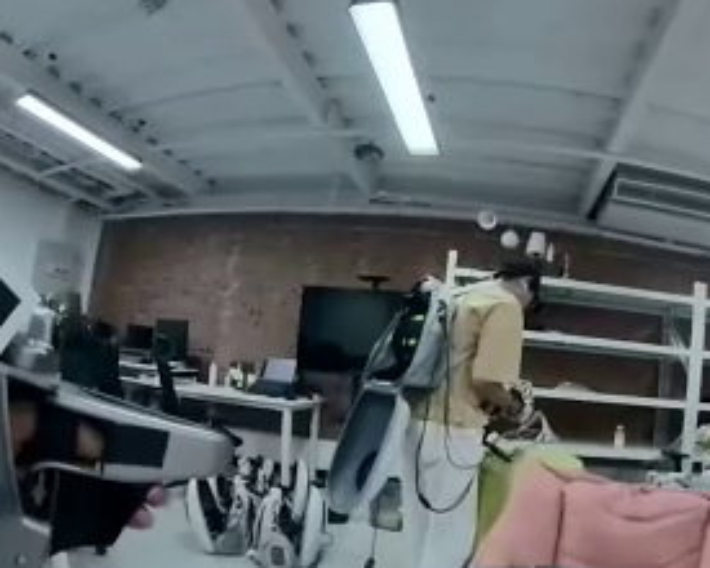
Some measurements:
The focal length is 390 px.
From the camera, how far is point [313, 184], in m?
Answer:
About 4.00 metres.
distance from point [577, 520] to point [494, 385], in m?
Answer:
About 0.57 metres.
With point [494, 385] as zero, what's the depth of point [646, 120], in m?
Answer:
About 0.80 metres.
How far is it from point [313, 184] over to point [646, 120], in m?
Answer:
About 2.92 metres.
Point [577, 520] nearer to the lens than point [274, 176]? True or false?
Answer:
True.
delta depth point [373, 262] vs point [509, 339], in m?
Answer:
About 2.42 metres.
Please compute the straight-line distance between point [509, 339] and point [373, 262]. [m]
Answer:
About 2.48 metres.
